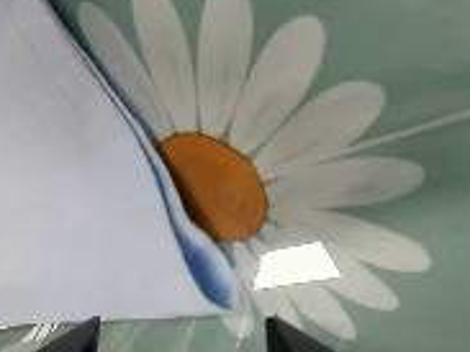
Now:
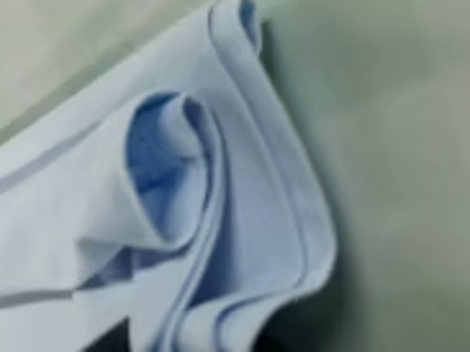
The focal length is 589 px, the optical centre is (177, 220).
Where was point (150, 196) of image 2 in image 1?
out of view
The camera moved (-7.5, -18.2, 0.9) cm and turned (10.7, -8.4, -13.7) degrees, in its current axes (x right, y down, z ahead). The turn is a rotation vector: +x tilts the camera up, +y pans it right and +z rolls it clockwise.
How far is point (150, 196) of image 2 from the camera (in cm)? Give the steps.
Match in image 1: out of view, so can't triangulate
Estimated depth ≈ 17.4 cm
